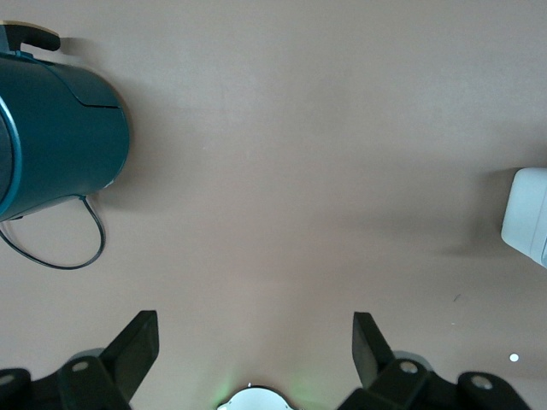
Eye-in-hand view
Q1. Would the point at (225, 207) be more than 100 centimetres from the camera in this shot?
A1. No.

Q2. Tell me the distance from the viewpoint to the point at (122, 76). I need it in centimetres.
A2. About 58.2 centimetres.

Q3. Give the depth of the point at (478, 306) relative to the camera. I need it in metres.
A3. About 0.652 metres.

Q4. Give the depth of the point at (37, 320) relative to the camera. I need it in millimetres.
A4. About 727 millimetres.

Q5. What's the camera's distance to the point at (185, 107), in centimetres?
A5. About 59.0 centimetres.

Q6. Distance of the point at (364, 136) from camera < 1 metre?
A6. Yes.

